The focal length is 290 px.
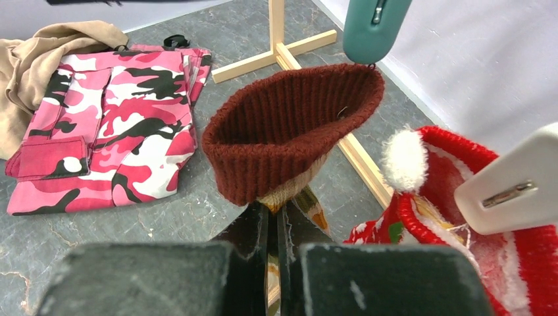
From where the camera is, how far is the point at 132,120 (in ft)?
1.492

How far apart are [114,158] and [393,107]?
0.470 metres

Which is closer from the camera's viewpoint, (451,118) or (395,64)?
(451,118)

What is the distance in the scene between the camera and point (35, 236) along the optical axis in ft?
1.317

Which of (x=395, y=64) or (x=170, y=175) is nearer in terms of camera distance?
(x=170, y=175)

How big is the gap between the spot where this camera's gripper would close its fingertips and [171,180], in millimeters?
293

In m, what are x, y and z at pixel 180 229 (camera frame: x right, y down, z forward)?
(-0.138, 0.100, 0.404)

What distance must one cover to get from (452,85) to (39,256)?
67.1 cm

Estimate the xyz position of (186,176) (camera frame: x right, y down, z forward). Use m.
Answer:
(-0.143, 0.028, 0.446)

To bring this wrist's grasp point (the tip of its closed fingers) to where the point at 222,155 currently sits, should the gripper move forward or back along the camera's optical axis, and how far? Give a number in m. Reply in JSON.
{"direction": "back", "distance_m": 0.063}

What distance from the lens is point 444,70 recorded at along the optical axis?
469mm

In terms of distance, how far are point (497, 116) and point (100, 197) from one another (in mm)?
592

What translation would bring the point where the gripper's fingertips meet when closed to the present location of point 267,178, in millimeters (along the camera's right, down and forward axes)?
(-2, -10, -59)

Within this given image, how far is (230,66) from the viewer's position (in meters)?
0.539

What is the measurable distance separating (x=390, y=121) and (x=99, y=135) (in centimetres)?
48.5

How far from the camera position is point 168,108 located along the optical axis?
0.479m

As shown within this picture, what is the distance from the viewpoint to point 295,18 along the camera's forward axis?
0.647 meters

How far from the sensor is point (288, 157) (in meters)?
0.084

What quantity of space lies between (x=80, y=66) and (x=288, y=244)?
0.588 meters

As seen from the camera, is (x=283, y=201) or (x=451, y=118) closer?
(x=283, y=201)

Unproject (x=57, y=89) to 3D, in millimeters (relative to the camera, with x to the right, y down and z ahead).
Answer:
(-368, -116, 471)

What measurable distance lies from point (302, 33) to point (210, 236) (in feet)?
1.530

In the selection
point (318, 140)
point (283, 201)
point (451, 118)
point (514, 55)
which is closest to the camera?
point (318, 140)

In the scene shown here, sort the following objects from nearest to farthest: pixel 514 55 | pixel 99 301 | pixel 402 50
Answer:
pixel 99 301, pixel 514 55, pixel 402 50

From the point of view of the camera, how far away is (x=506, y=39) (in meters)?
0.371

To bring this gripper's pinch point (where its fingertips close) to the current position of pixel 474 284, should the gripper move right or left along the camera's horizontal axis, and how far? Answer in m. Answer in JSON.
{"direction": "right", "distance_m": 0.023}

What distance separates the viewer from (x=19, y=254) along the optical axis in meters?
0.389
